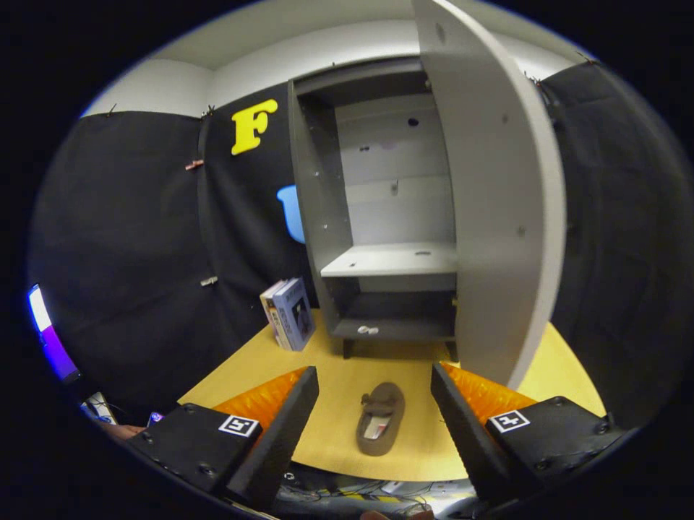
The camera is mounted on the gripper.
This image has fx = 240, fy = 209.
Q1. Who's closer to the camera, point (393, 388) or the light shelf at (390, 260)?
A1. Closer: point (393, 388)

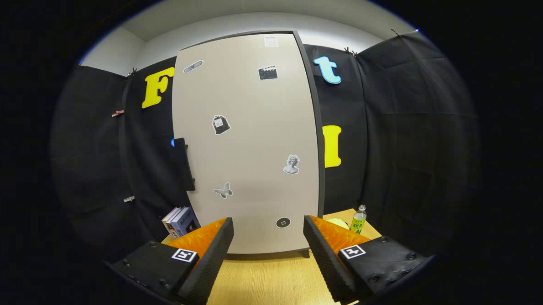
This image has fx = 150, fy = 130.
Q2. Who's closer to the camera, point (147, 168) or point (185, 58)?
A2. Closer: point (185, 58)

